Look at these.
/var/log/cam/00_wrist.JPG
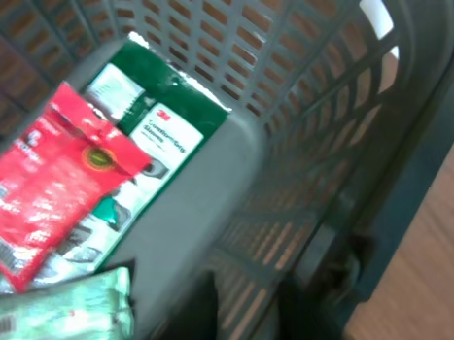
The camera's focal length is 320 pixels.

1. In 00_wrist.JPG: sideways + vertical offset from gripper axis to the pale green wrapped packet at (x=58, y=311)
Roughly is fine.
Left: 17 cm, down: 17 cm.
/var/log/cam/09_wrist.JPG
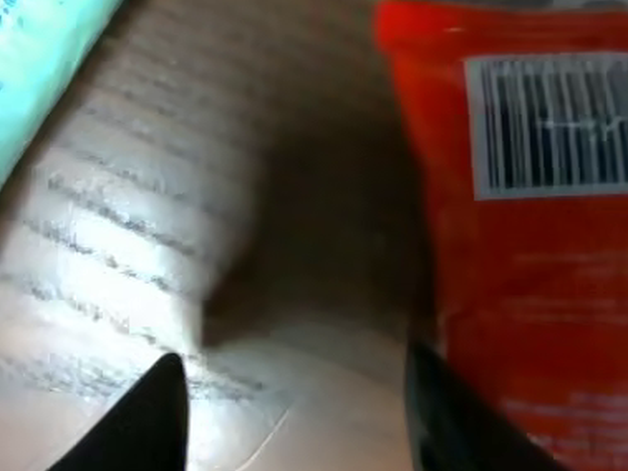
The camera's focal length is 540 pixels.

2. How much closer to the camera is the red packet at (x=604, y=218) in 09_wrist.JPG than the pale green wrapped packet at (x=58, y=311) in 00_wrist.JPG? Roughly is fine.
22 cm.
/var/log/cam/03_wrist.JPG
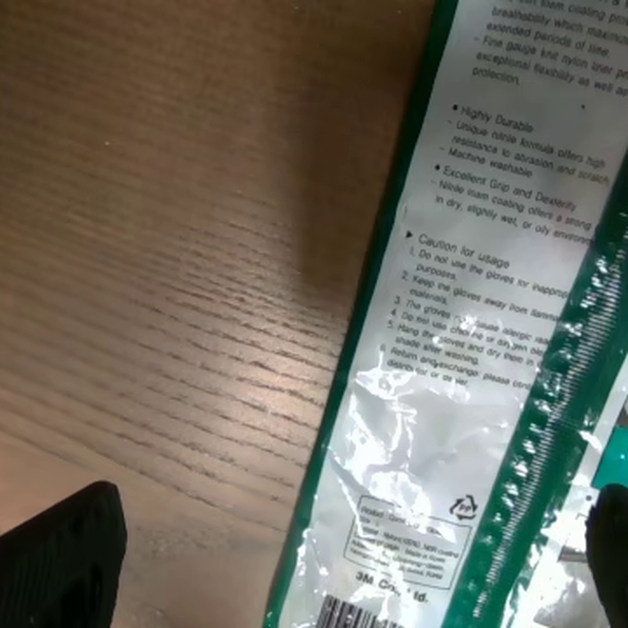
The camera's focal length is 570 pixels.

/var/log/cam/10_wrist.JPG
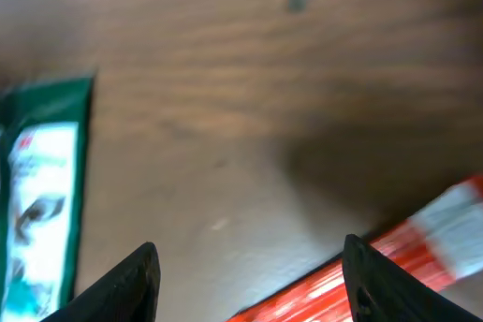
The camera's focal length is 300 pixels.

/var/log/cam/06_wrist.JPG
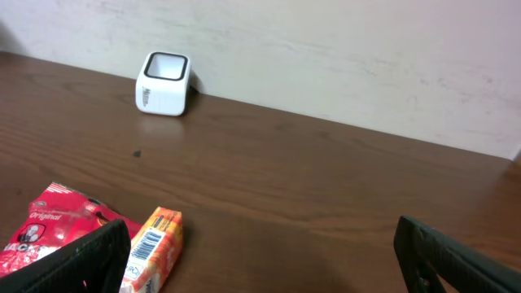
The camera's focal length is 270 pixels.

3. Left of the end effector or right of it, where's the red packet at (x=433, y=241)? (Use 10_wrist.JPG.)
Right.
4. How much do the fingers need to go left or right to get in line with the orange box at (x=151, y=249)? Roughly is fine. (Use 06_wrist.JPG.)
Left: 8 cm.
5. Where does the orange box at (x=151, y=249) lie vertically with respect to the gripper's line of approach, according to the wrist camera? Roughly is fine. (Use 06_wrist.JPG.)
Down: 9 cm.
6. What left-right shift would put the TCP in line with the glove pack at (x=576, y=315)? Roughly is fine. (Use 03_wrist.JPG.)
Right: 6 cm.
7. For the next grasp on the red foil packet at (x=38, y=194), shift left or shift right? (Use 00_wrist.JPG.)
Left.
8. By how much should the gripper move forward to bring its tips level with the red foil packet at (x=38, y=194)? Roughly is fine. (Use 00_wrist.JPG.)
About 18 cm.
